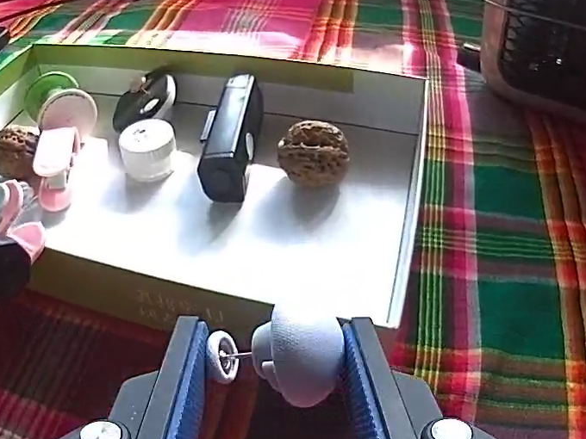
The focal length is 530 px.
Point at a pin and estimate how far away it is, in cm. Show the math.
Location: (302, 355)
Opposite edges: (268, 382), (286, 307)
Size in pixels = sqrt((286 - 268)^2 + (382 - 307)^2) = 77 px
Real size: about 1.6 cm
Depth = focal length * real size / size in pixels = 530 * 1.6 / 77 = 11.0 cm
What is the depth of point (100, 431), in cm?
7.8
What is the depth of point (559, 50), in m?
0.247
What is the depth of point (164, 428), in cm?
8.0
